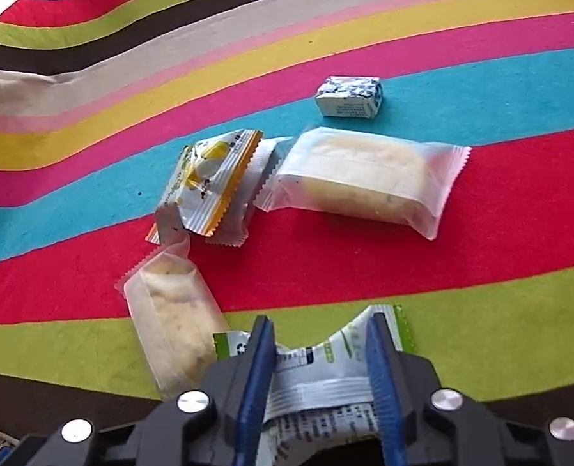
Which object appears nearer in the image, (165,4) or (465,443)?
(465,443)

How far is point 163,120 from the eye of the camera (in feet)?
0.973

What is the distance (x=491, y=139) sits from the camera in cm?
16.5

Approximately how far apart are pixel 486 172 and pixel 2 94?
51.6 centimetres

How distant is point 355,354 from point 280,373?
0.024 metres

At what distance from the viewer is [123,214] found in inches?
10.04

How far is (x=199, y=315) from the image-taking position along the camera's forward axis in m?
0.163

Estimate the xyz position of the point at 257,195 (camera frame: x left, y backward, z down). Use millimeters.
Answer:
(14, -180, -17)

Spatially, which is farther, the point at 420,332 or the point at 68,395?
the point at 68,395

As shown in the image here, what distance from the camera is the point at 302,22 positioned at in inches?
11.58

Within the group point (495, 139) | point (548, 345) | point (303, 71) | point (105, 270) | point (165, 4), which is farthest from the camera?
point (165, 4)

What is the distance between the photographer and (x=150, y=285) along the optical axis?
0.179 meters

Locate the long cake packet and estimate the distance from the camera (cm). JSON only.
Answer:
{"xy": [173, 316], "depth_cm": 16.6}

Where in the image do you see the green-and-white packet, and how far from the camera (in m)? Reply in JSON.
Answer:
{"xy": [317, 386], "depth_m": 0.111}

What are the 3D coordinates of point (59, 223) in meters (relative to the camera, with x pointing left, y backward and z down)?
(0.193, -0.294, -0.008)

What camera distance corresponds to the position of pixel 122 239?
241 millimetres

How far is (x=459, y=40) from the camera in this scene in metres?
0.210

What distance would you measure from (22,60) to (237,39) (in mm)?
320

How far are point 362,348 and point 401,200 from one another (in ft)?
0.211
